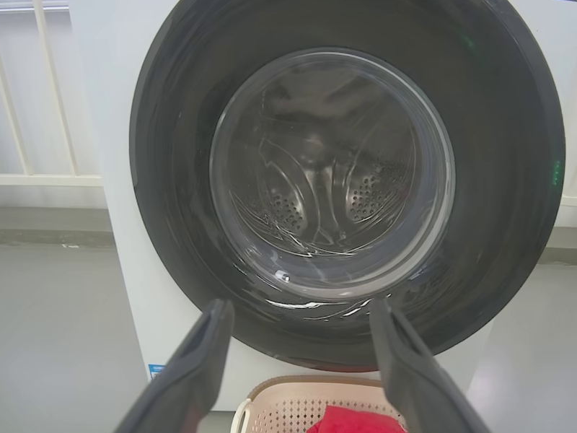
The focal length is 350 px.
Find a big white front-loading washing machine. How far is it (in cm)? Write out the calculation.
Location: (327, 130)
Opposite edges: (108, 204), (558, 204)
Size in the image = 558 - 108 = 450 px
Physical size ≈ 55.5 cm
Distance from the camera = focal length × physical size / size in the image = 350 × 55.5 / 450 = 43.2 cm
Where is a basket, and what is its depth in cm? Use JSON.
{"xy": [282, 408], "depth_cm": 58.1}
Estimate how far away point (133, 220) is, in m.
0.48
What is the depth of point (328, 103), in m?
0.43
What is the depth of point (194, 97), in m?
0.40
